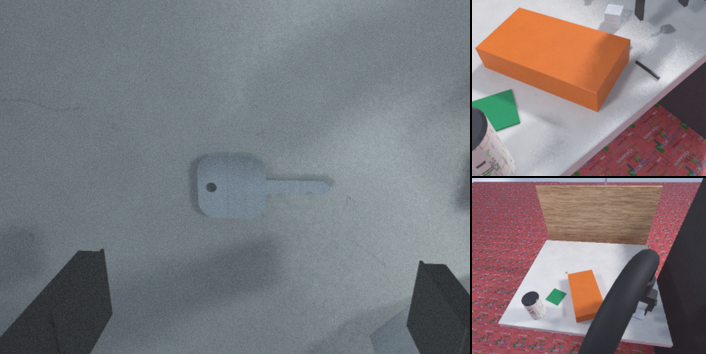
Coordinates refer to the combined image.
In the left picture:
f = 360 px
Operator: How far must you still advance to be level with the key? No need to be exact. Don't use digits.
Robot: four centimetres
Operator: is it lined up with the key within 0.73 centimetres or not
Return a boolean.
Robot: false
